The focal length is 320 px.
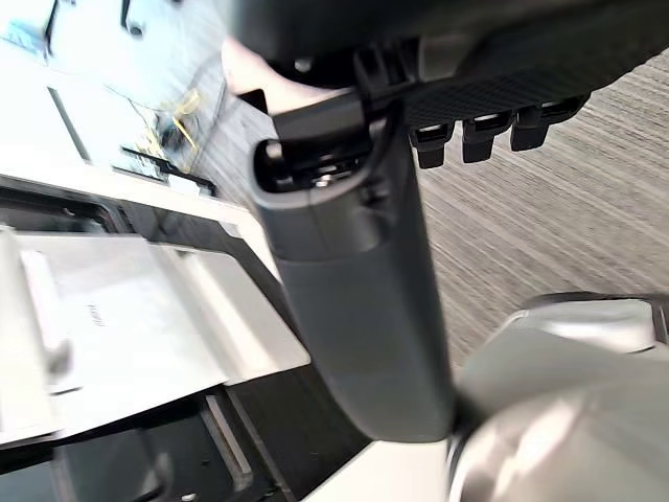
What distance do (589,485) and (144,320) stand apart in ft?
1.778

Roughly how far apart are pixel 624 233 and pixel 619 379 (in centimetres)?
52.9

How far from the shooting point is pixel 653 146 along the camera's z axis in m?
0.549

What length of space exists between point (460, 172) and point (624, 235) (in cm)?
30.5

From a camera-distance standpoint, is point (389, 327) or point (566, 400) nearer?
point (389, 327)

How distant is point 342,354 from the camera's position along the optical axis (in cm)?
7.4

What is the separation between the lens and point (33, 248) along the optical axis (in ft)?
1.479

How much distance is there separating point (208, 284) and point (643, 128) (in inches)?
34.81

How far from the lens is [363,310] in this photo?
0.066 metres

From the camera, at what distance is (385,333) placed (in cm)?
7.0

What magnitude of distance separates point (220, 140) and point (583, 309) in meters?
0.963

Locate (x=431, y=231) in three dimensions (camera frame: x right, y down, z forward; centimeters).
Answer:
(19.0, -4.9, 66.8)

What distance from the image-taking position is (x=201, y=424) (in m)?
0.414

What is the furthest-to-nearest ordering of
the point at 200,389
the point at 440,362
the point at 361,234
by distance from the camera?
the point at 200,389 > the point at 440,362 > the point at 361,234

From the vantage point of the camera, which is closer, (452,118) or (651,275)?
(452,118)

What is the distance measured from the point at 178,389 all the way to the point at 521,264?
61.0 cm

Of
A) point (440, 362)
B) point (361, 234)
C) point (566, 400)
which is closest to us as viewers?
point (361, 234)

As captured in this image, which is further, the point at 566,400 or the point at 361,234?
the point at 566,400

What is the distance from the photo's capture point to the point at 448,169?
0.679 metres

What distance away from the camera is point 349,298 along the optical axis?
64 millimetres

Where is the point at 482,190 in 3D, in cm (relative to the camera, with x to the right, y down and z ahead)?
(28.8, -13.1, 64.6)

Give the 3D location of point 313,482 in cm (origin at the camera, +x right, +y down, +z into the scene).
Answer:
(-4.1, 33.2, 45.9)

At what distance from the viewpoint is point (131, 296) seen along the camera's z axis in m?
0.506
